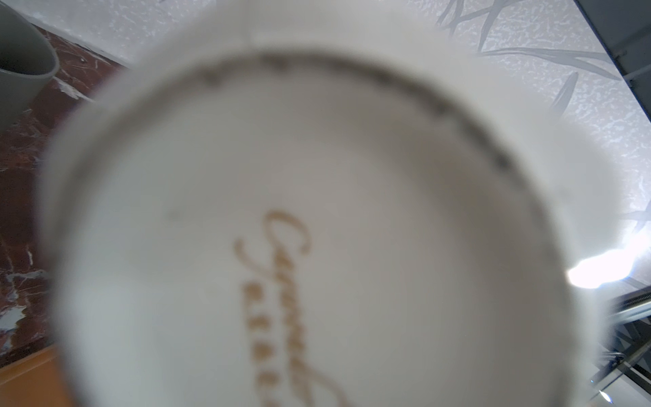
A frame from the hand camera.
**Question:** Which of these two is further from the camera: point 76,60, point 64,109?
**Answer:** Point 76,60

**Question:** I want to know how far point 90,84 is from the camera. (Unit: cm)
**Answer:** Roughly 36.2 cm

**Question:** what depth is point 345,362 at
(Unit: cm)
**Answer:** Roughly 9.1 cm

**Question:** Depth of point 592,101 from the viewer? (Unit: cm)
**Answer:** Roughly 58.6 cm

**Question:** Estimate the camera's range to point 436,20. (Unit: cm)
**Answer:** Roughly 65.0 cm

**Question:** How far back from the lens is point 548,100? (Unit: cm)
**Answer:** Roughly 60.6 cm

